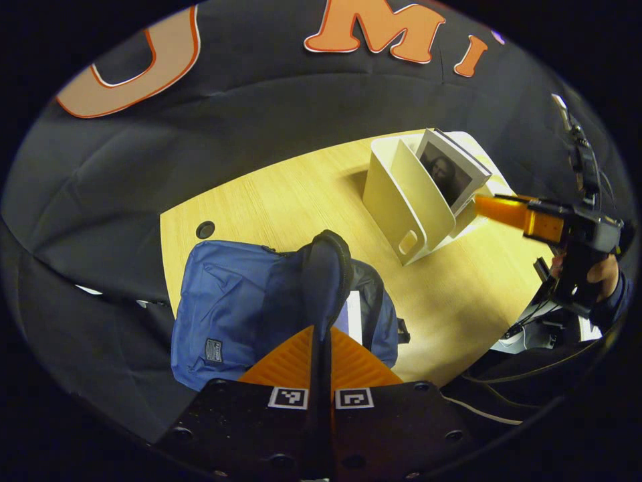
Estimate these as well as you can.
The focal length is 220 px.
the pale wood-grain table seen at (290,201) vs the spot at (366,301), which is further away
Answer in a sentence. That would be the pale wood-grain table seen at (290,201).
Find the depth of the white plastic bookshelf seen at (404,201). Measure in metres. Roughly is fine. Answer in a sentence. It's 0.36 m away.
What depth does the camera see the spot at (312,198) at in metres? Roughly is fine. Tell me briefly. Estimated at 0.55 m.
